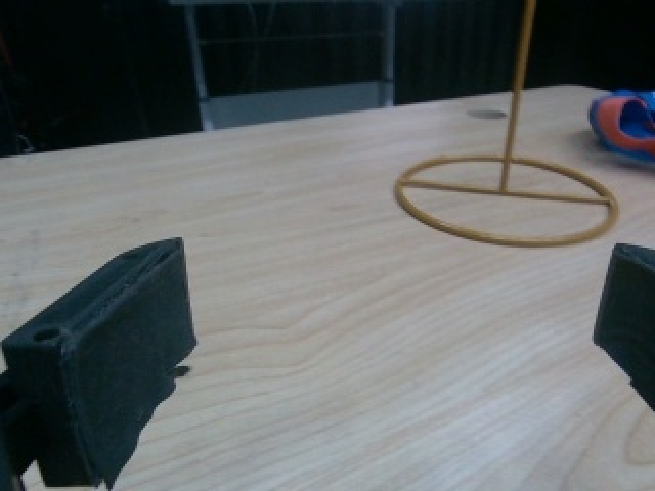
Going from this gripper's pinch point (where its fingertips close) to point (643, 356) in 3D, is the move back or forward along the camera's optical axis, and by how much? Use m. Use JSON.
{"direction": "back", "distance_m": 0.032}

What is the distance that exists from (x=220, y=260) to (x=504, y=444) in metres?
0.178

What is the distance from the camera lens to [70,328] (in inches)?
2.43

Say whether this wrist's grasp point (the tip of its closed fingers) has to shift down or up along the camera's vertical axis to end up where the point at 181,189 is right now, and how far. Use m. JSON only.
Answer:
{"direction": "up", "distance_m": 0.052}

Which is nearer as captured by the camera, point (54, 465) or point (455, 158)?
point (54, 465)

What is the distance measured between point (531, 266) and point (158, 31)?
5.402 ft

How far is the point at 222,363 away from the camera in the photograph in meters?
0.191

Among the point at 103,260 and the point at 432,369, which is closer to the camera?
the point at 432,369

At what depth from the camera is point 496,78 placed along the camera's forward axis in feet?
7.829

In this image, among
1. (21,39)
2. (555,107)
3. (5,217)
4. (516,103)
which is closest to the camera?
(516,103)

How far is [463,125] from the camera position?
50.0cm

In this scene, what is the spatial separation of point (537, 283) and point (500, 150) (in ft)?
0.748

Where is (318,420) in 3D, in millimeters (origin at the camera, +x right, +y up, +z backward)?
(-3, -64, -163)

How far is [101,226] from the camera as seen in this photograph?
1.016 feet

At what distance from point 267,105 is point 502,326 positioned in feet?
5.535

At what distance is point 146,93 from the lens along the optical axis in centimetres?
160.0

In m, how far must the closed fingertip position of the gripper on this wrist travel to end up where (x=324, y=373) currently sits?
0.086

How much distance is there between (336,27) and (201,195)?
1751 mm

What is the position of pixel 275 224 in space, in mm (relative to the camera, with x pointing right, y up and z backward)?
(-35, 14, -302)

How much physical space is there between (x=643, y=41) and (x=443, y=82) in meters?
1.200

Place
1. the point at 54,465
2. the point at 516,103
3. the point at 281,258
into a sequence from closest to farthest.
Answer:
the point at 54,465 < the point at 281,258 < the point at 516,103

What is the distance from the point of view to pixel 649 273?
0.077 m

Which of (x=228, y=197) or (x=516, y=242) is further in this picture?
(x=228, y=197)

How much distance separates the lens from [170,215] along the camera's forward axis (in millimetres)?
318

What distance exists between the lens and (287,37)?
1787 millimetres

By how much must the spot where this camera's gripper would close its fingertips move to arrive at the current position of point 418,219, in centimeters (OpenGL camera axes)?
(4.5, 2.4, -18.7)

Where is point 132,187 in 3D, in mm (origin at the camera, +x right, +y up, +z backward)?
(-160, 48, -370)
